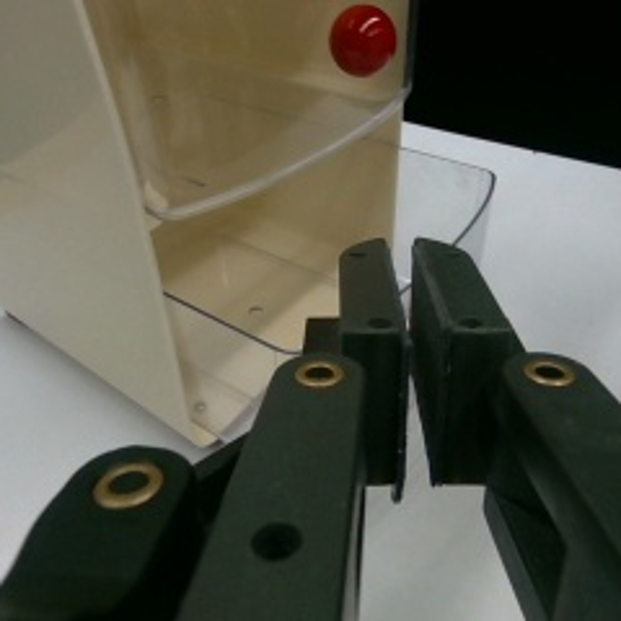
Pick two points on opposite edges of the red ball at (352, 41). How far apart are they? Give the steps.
Physical size ≈ 1.6 cm
Endpoints: (329, 41), (394, 41)
Size in pixels = 394 − 329 = 65 px
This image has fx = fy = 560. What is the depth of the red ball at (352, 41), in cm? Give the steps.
Depth = focal length × physical size / size in pixels = 560 × 1.6 / 65 = 13.8 cm
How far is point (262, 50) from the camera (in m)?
0.231
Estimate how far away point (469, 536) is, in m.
0.183
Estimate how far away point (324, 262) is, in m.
0.274
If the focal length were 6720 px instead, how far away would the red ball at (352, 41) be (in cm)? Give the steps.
Depth = focal length × physical size / size in pixels = 6720 × 1.6 / 65 = 165.4 cm
